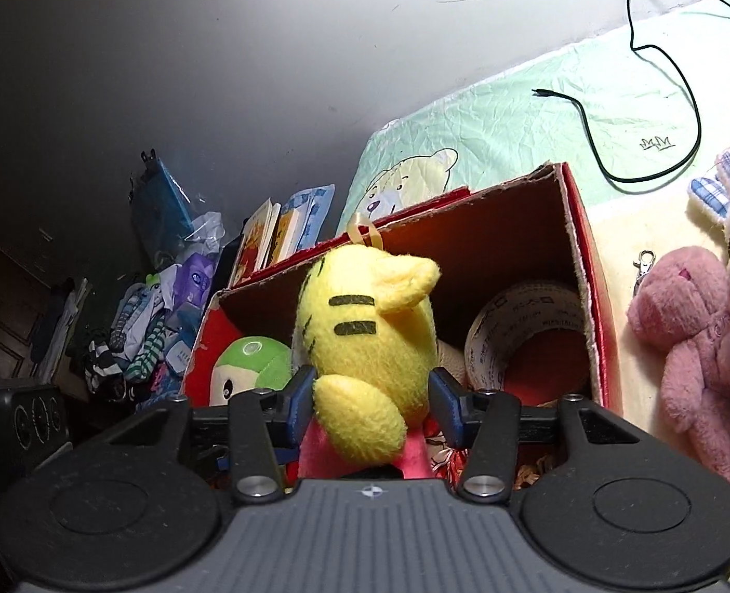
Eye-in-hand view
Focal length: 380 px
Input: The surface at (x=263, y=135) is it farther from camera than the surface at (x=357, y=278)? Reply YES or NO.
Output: YES.
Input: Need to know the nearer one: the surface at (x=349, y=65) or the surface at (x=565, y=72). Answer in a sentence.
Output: Comparing the surface at (x=349, y=65) and the surface at (x=565, y=72), the smaller distance from the camera belongs to the surface at (x=565, y=72).
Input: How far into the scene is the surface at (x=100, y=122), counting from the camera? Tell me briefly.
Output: The surface at (x=100, y=122) sits 69 centimetres from the camera.
